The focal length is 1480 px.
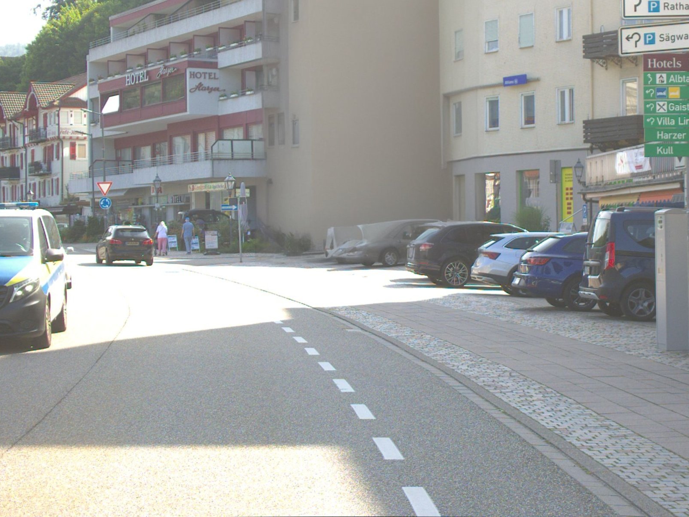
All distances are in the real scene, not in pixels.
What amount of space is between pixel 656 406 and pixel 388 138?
66316 mm

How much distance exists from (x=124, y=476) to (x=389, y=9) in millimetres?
71516

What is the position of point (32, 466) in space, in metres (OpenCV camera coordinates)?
(-2.01, 1.33, 9.50)

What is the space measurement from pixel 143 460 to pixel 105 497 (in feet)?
4.27

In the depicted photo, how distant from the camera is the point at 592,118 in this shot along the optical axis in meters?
65.8

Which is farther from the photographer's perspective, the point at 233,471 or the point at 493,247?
the point at 493,247

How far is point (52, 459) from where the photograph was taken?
983 cm

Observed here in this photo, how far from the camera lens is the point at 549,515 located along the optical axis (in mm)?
8058

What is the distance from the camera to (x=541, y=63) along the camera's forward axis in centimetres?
6851

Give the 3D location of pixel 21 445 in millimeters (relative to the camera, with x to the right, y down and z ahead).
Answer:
(-2274, 1304, 10389)

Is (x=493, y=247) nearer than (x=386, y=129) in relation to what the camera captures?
Yes

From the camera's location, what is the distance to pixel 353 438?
11.0 meters

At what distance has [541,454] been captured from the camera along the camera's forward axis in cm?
1024

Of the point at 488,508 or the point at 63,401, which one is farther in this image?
the point at 63,401

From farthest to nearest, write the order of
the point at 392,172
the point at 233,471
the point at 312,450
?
the point at 392,172, the point at 312,450, the point at 233,471

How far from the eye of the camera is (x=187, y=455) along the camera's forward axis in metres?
10.1

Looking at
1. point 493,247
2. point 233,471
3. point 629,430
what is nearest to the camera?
point 233,471

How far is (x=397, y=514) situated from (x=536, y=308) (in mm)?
20031

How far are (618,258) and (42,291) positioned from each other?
9.46m

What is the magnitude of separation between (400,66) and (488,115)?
26.3ft

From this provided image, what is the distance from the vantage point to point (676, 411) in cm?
1251

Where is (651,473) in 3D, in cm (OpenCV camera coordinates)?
(198, 138, 953)

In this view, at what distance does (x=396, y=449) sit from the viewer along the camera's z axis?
10.5m
